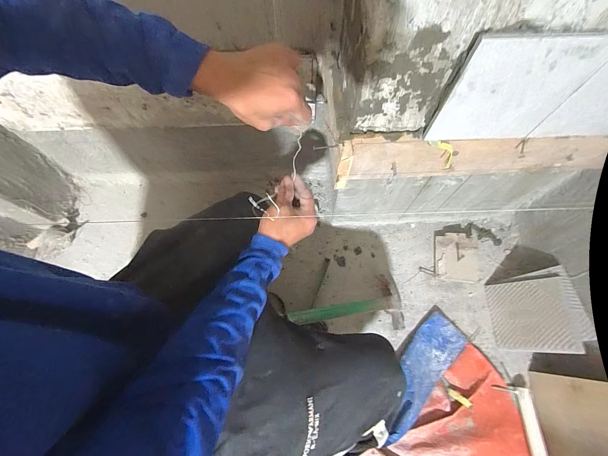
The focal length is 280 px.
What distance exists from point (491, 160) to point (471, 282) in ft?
1.14

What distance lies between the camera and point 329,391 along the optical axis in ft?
1.24

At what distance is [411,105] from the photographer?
370 mm

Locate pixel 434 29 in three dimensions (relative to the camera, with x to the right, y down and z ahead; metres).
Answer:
(0.132, -0.201, 0.280)

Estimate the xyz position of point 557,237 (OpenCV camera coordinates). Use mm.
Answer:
(552, 22, 604)

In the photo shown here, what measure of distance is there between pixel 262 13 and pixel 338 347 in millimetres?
524

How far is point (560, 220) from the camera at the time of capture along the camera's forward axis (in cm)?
59.5

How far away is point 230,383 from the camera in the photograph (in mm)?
313

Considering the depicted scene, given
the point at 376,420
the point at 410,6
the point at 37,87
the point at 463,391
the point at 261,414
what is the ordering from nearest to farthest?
the point at 410,6 → the point at 261,414 → the point at 376,420 → the point at 37,87 → the point at 463,391

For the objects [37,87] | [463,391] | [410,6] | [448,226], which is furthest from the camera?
[448,226]

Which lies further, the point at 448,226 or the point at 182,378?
the point at 448,226

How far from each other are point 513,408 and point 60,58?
36.41 inches

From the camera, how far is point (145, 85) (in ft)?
0.98

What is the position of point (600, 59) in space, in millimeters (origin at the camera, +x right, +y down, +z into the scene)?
(310, -177, 290)

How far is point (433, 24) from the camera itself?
0.28 meters

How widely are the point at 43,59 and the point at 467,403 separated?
33.68 inches

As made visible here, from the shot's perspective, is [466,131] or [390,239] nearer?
[466,131]

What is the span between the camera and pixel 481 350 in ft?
2.09

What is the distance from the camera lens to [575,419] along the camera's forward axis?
1.684 feet

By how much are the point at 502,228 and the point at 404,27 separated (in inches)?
25.83

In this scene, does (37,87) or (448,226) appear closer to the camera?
(37,87)

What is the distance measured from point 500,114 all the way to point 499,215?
479mm

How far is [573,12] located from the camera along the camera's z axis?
0.27m
